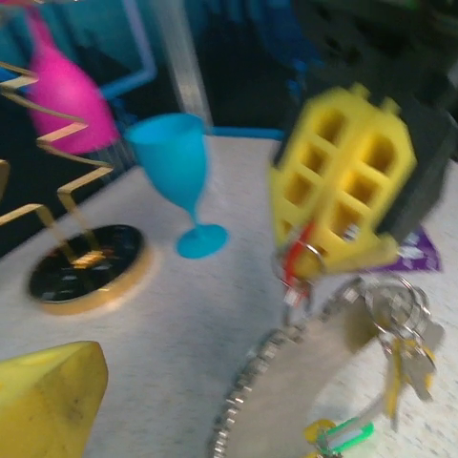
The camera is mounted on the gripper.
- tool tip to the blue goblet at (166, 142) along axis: 12.2 in.
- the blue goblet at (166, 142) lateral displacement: Left 5.0 in.
